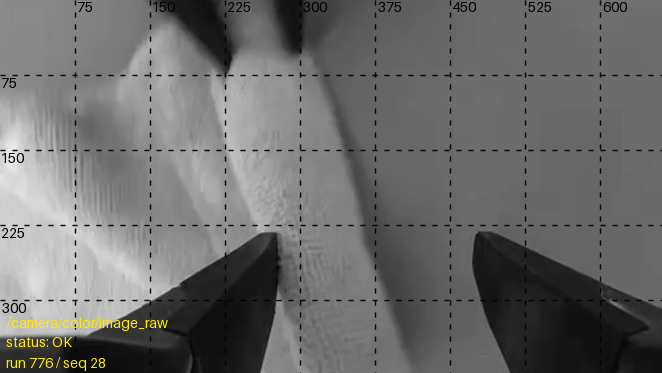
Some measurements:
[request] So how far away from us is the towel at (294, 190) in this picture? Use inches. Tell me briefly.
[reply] Roughly 5.3 in.
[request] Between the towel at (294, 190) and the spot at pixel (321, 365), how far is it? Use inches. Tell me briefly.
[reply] approx 2.1 in
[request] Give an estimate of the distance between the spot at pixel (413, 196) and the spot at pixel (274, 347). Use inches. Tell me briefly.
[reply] Estimated: 2.7 in.
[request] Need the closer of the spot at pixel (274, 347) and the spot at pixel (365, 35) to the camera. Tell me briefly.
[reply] The spot at pixel (274, 347).
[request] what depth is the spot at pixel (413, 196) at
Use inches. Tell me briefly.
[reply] Depth: 5.8 in.
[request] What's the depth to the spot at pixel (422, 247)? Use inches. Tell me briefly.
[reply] Roughly 5.7 in.
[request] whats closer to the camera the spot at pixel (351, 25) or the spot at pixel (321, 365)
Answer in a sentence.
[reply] It looks like the spot at pixel (321, 365) is nearer.
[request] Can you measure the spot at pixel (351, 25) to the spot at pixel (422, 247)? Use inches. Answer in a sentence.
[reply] They're about 3.5 in apart.
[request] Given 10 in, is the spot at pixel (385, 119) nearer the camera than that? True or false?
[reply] true
